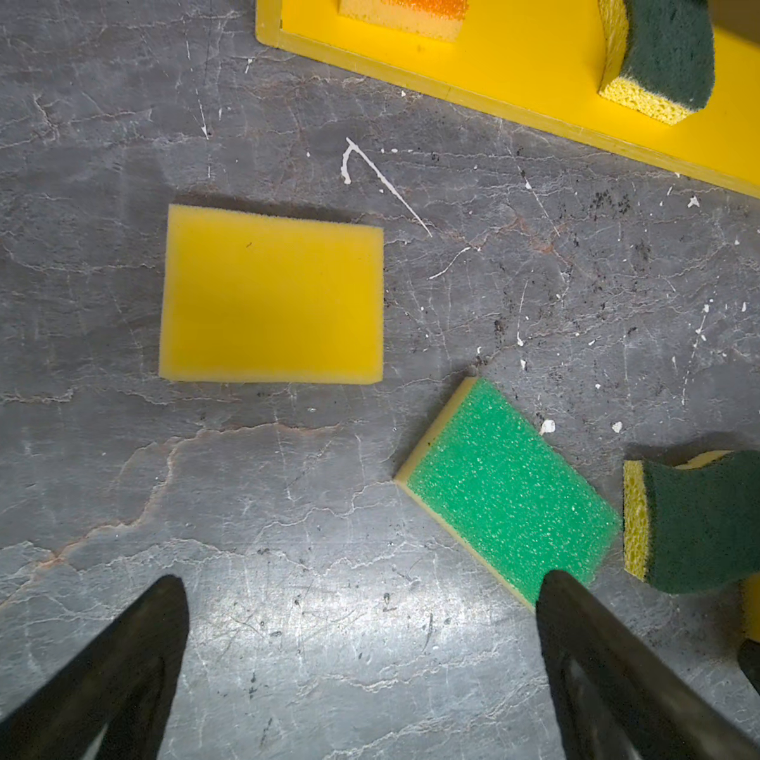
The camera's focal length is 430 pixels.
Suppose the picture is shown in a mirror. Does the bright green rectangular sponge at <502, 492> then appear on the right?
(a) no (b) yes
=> a
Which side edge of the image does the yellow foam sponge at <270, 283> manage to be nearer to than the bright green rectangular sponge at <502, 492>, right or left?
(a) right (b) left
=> b
